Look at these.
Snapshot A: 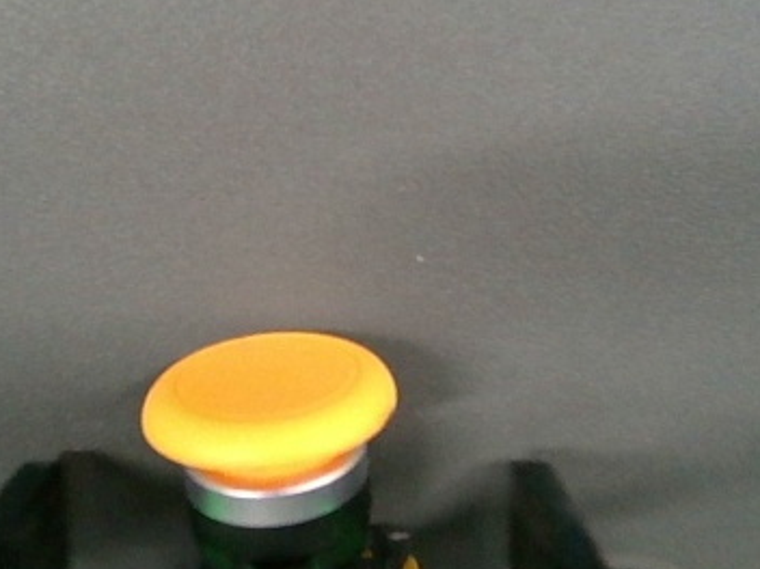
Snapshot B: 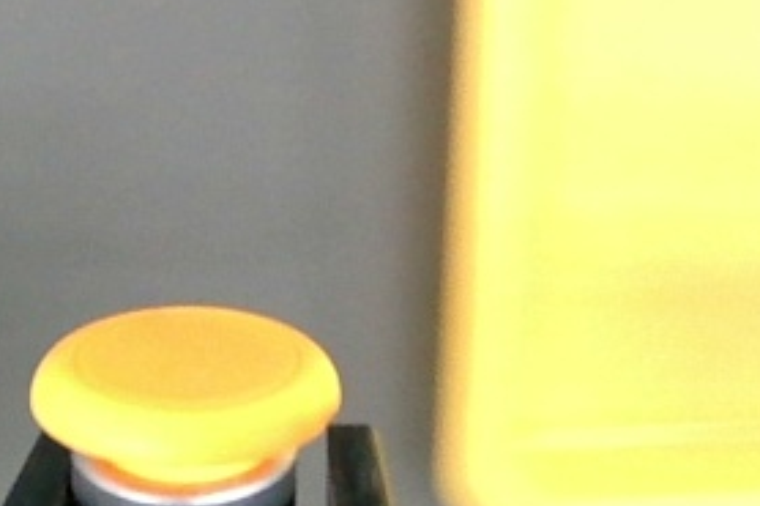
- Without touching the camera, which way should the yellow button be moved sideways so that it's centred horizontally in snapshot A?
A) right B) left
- A
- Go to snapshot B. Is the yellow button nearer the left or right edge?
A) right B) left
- B
